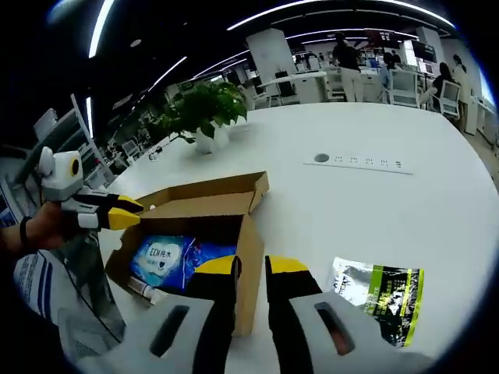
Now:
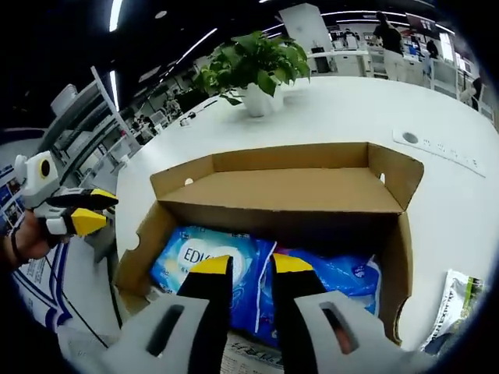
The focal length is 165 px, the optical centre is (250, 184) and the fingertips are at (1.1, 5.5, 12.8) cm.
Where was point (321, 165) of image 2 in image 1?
[233, 191]
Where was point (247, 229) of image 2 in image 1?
[181, 232]
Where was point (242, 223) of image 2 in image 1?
[178, 228]
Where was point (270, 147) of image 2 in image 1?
[203, 182]
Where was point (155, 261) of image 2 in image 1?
[132, 257]
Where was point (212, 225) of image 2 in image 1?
[164, 232]
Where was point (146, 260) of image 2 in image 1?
[126, 257]
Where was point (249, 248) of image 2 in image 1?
[182, 243]
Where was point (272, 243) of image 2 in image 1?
[193, 238]
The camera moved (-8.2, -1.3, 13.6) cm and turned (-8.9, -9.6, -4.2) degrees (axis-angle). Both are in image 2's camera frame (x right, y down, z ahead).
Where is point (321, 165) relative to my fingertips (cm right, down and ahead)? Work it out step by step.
In image 1: (233, 191)
Lens distortion: too large to triangulate
Depth by eye ~ 24.1 cm
Right of the camera ~ 11.3 cm
Down from the camera ~ -2.9 cm
Offset = (right, down, depth) - fingertips = (11.3, -2.9, 24.1) - (1.1, 5.5, 12.8) = (10.2, -8.4, 11.3) cm
Between the fingers? no
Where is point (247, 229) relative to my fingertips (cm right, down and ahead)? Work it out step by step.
In image 1: (181, 232)
Lens distortion: too large to triangulate
Depth by eye ~ 17.1 cm
Right of the camera = (x - centre x) * depth / focal length = (247 - 250) * 17.1 / 165 = -0.3 cm
Down from the camera = (y - centre y) * depth / focal length = (229 - 184) * 17.1 / 165 = 4.7 cm
Offset = (right, down, depth) - fingertips = (-0.3, 4.7, 17.1) - (1.1, 5.5, 12.8) = (-1.4, -0.8, 4.3) cm
Between the fingers? no
